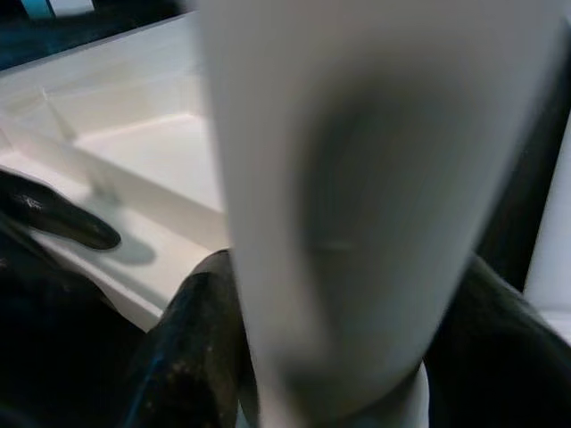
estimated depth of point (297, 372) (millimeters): 62
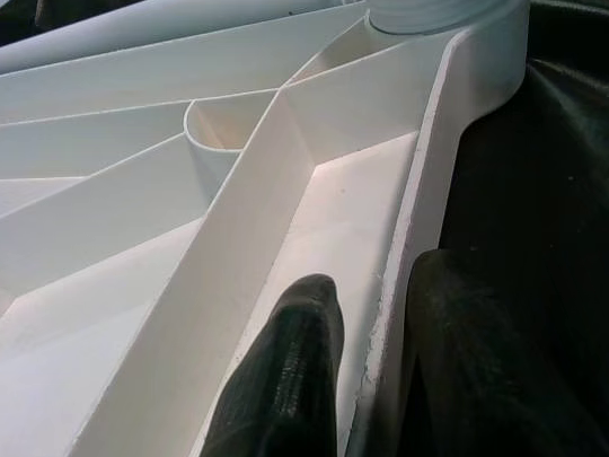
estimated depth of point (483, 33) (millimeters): 159
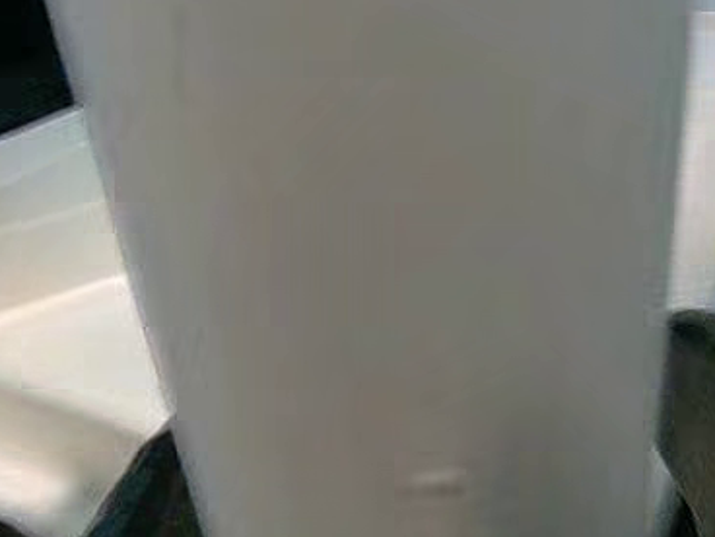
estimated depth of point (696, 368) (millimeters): 72
